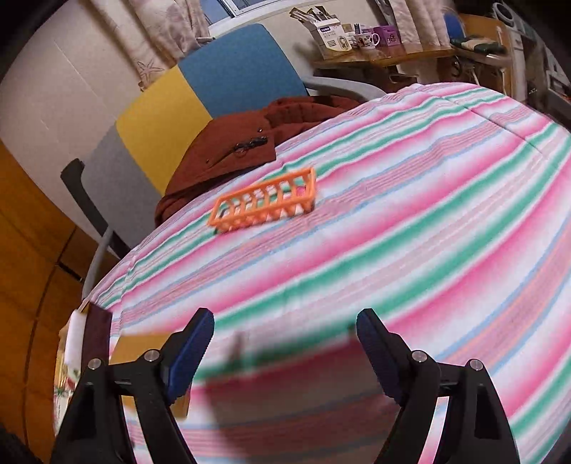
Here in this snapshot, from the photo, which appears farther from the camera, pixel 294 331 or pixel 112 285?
pixel 112 285

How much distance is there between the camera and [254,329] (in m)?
0.174

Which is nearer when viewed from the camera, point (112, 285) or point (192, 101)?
point (112, 285)

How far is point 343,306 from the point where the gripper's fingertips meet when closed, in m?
0.048

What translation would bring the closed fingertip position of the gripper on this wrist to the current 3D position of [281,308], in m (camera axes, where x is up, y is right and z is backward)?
(-0.012, -0.004, -0.046)

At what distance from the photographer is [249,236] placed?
0.246 meters

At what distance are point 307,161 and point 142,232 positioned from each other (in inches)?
38.31

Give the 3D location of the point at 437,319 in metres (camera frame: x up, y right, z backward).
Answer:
(-0.046, 0.101, -0.113)

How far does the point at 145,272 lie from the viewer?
31.8 centimetres

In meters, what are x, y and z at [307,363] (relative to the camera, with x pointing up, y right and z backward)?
(-0.079, 0.016, -0.139)

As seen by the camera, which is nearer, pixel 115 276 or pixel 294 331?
pixel 294 331

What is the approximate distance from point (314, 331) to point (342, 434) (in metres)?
0.079

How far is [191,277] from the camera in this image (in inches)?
9.95

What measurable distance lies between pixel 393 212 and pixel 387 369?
0.145 m

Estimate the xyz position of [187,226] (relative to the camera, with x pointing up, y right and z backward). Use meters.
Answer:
(0.039, -0.155, -0.329)

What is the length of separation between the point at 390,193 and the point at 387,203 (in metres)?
0.013

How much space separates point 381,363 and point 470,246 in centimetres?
12.4

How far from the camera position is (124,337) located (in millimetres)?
164

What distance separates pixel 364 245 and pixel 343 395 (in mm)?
117

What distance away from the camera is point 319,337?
0.147 metres

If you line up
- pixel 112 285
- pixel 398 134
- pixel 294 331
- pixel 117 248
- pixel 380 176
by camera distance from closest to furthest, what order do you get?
pixel 294 331
pixel 380 176
pixel 398 134
pixel 112 285
pixel 117 248

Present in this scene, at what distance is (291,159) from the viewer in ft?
0.995

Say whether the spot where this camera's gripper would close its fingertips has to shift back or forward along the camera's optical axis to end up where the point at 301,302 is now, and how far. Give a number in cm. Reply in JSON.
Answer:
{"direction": "forward", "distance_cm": 4.1}

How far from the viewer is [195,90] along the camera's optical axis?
2.046ft

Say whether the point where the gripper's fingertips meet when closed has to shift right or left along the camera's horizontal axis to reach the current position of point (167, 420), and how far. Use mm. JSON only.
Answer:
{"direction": "left", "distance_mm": 34}

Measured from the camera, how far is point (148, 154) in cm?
72.2

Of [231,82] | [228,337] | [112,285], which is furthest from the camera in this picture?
[231,82]
